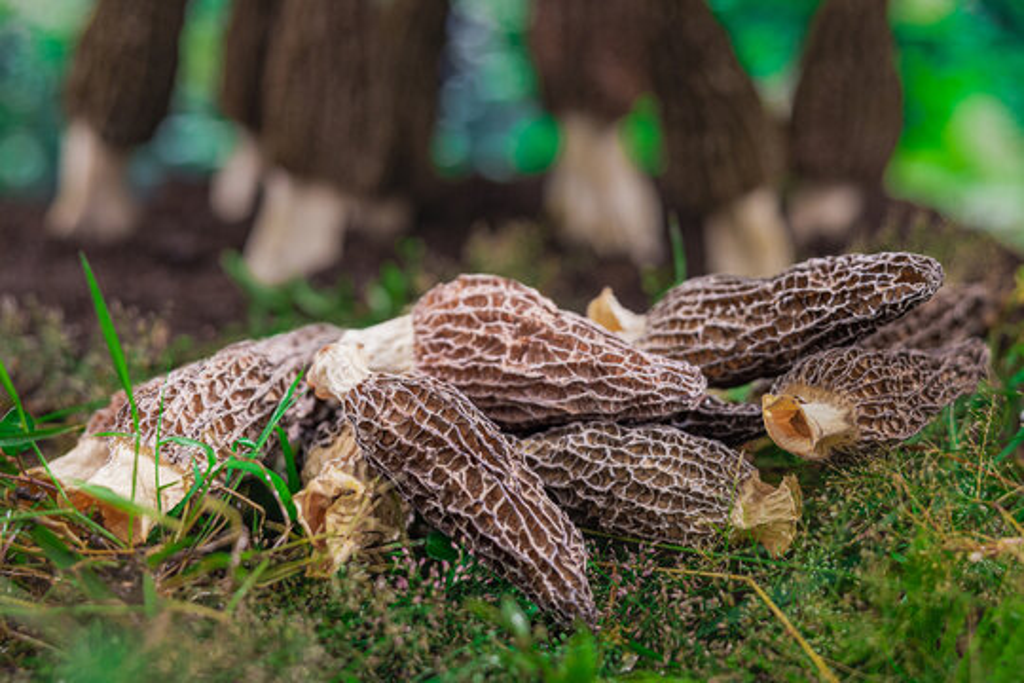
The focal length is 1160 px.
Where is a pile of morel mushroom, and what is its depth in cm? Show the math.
Pixel: (560, 412)
Opposite edges: (52, 465), (985, 367)
Apparent size = sqrt((985 - 52)**2 + (465 - 367)**2) = 938 px
Real size ~ 23.9 cm
Distance from the camera = focal length * real size / apparent size = 1160 * 23.9 / 938 = 29.6 cm
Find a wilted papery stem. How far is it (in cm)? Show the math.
Pixel: (768, 513)
Opposite edges: (757, 475), (778, 554)
Apparent size = sqrt((778 - 757)**2 + (554 - 475)**2) = 82 px
Real size ~ 2.0 cm
Distance from the camera = focal length * real size / apparent size = 1160 * 2.0 / 82 = 28.3 cm
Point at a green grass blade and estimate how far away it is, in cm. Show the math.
Pixel: (116, 359)
Opposite edges: (82, 253), (131, 526)
Apparent size = sqrt((131 - 82)**2 + (526 - 253)**2) = 277 px
Real size ~ 6.7 cm
Distance from the camera = focal length * real size / apparent size = 1160 * 6.7 / 277 = 28.1 cm
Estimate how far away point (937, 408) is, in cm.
30.5
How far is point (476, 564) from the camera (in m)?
0.279
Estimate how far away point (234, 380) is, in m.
0.305
